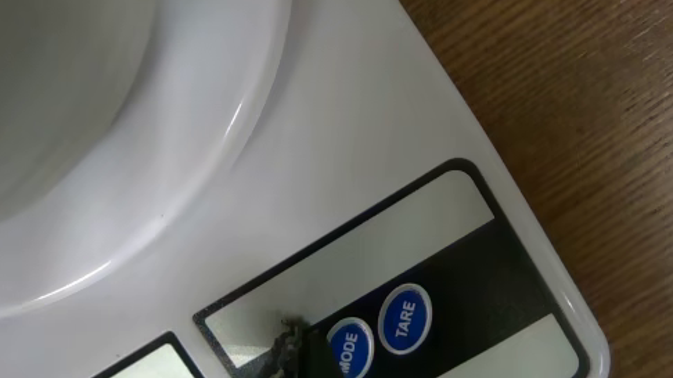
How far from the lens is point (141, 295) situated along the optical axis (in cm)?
9.7

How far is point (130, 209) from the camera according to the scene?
0.086 metres

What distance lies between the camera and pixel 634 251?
0.113 meters

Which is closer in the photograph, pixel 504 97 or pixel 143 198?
pixel 143 198

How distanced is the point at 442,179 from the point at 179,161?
0.176ft

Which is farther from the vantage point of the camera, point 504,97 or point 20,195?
point 504,97

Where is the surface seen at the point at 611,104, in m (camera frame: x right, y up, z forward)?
(0.068, 0.021, 0.115)

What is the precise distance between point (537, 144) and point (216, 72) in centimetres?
8.0

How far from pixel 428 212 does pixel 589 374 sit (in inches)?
1.94

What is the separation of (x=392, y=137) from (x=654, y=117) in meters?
0.069

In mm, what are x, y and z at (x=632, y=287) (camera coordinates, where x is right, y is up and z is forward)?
(72, -24, 112)

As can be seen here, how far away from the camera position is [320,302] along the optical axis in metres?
0.097

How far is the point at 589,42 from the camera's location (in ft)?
0.380

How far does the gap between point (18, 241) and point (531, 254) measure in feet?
0.345

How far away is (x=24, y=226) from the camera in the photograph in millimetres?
86

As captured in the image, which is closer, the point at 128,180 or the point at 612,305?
the point at 128,180

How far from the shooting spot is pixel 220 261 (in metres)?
0.097

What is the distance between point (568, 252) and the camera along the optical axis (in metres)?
0.114

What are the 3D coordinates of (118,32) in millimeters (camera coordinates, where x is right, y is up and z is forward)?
(-42, 30, 85)

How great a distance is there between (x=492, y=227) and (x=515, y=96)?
0.040 meters

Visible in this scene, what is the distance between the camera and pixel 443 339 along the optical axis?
0.097m
